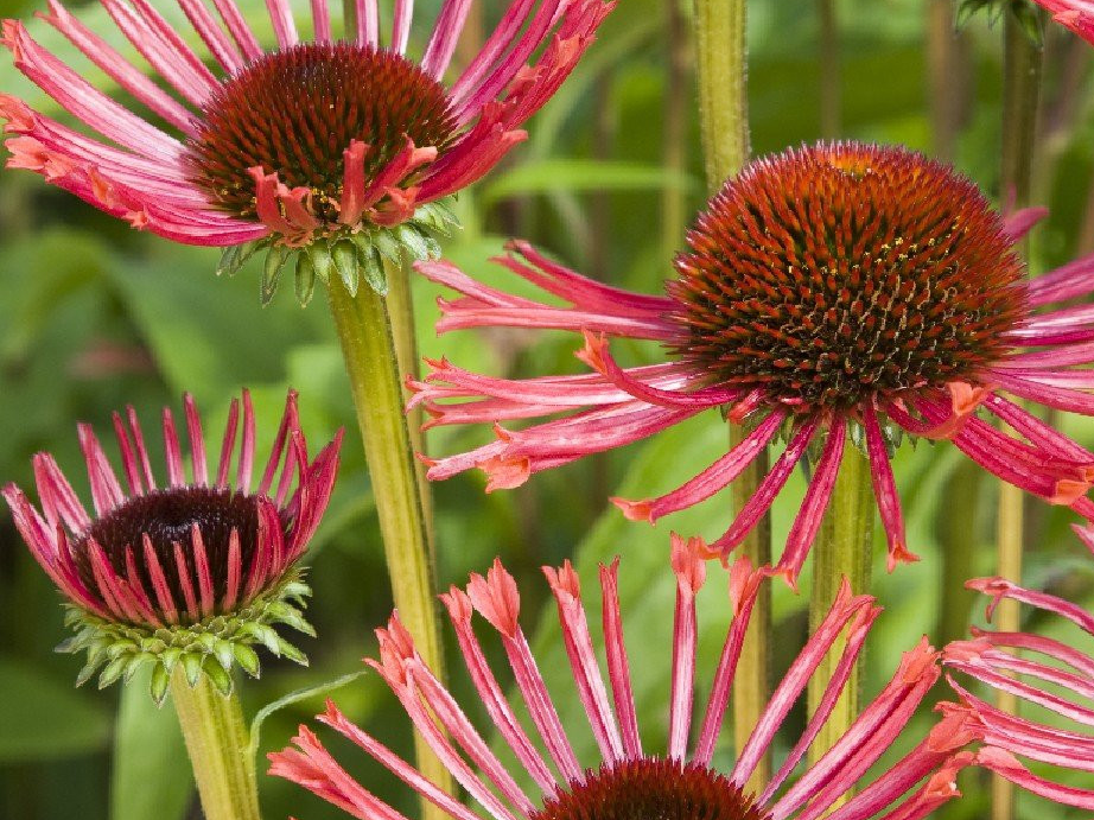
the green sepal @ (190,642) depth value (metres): 0.367
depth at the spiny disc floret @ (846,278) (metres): 0.367
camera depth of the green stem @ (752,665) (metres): 0.392
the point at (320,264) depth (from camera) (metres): 0.364
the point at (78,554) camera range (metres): 0.377
